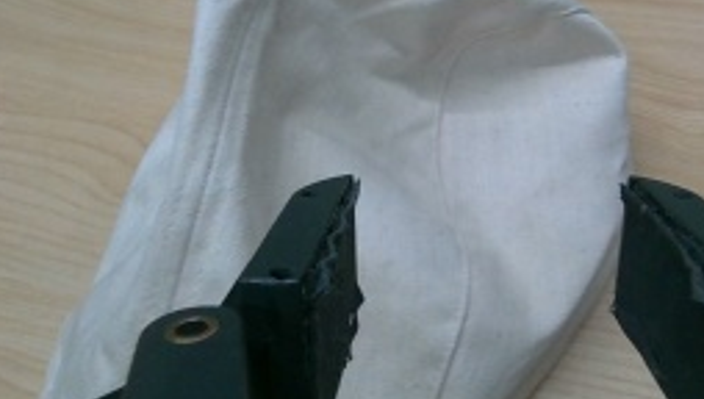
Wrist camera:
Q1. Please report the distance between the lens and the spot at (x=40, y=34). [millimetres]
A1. 372 mm

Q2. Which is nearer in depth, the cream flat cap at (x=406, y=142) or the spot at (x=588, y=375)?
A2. the spot at (x=588, y=375)

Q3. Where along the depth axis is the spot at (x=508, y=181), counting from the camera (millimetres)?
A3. 215 mm

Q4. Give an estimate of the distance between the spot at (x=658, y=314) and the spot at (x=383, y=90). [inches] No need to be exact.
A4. 7 in

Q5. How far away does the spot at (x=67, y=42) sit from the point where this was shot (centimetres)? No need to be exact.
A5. 36 cm

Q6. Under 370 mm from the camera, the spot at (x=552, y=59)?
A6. yep

